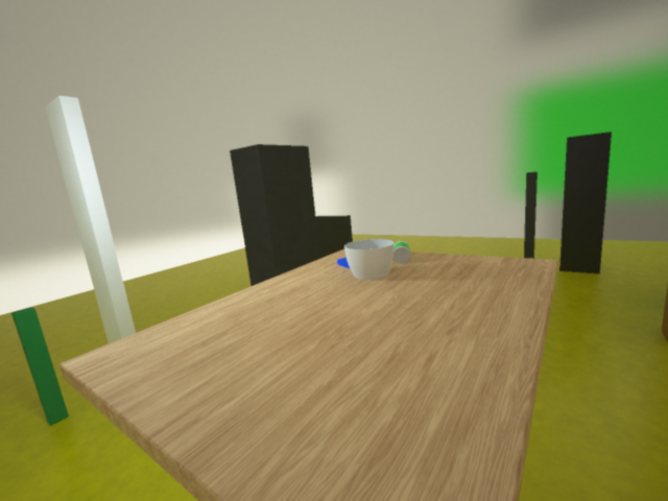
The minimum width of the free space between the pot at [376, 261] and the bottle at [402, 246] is 0.049m.
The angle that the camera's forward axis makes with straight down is 78 degrees.
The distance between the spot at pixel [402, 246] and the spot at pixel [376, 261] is 0.169m.
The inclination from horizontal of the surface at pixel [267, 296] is 0 degrees.
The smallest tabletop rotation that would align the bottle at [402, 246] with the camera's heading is 12 degrees.
